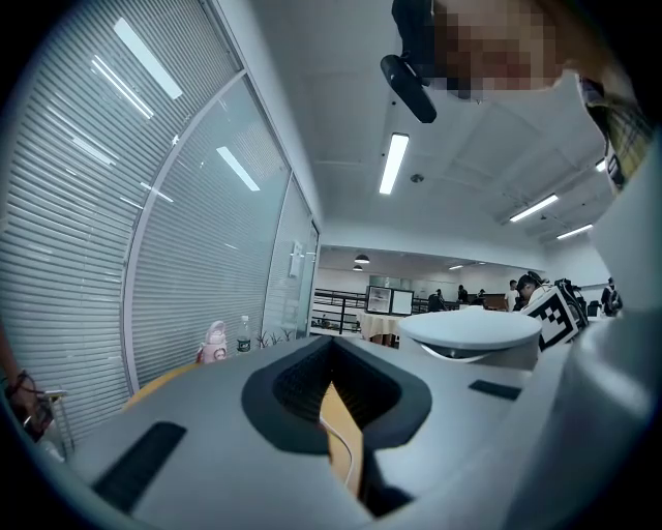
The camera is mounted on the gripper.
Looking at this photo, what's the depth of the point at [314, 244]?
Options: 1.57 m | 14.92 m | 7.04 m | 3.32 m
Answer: 3.32 m
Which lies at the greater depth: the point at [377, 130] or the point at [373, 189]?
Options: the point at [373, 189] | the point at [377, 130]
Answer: the point at [373, 189]
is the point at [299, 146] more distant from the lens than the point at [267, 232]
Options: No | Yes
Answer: Yes
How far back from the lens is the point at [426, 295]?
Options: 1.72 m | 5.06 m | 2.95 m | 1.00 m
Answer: 5.06 m
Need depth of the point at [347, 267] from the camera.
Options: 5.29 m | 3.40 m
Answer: 5.29 m
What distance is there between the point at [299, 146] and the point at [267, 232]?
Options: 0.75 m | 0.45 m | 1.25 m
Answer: 1.25 m
